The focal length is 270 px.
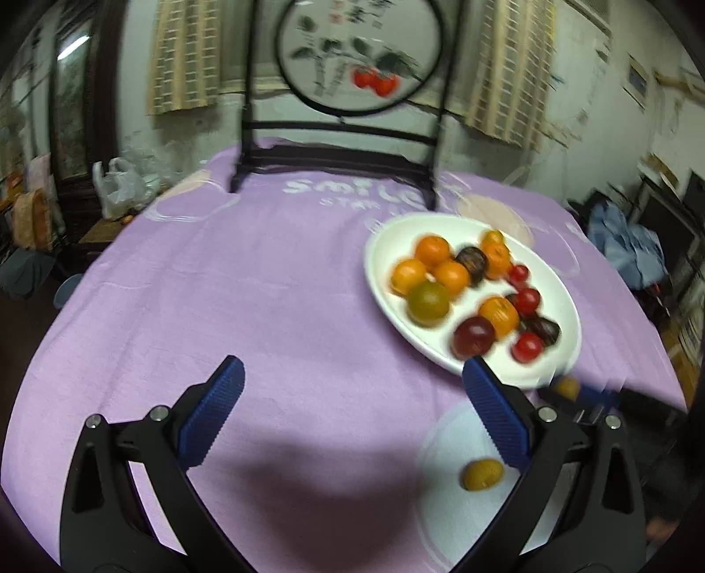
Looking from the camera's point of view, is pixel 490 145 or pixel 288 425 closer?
pixel 288 425

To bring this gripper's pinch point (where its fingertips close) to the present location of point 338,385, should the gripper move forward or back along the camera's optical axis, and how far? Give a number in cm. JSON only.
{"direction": "forward", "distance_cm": 6.0}

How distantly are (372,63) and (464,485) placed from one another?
0.52 meters

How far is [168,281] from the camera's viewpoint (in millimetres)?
234

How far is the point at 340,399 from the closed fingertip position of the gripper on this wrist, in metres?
0.07

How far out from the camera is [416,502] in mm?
128

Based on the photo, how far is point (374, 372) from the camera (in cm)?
20.3

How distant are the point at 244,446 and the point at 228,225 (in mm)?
267

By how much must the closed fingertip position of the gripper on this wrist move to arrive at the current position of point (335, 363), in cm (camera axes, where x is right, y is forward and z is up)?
(-1.3, 7.4, -3.1)

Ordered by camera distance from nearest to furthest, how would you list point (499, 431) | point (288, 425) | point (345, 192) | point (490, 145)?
1. point (499, 431)
2. point (288, 425)
3. point (345, 192)
4. point (490, 145)

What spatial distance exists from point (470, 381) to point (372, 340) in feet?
0.42

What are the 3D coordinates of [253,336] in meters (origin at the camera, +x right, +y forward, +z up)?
(-0.082, 0.210, -0.047)

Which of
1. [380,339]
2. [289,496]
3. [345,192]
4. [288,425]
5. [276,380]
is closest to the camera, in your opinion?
[289,496]

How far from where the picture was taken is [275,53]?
0.35 m

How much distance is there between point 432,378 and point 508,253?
18.4 centimetres

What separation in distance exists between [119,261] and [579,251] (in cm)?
74.2

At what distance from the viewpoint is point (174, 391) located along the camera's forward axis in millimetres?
159

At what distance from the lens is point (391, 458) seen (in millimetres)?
153

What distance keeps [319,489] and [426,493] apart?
7.1 centimetres

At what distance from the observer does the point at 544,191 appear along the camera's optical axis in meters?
1.04

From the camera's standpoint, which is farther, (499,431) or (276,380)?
(276,380)

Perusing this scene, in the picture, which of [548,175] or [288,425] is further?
[548,175]

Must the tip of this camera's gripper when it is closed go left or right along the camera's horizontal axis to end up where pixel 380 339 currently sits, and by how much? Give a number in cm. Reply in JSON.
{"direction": "right", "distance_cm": 2.4}

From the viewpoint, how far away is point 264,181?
1.444 ft

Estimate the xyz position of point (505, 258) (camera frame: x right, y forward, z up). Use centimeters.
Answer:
(17.8, 28.0, 2.5)

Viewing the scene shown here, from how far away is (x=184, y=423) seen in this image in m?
0.06

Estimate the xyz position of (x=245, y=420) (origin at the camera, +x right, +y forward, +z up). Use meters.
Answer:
(-0.074, 0.158, -0.097)
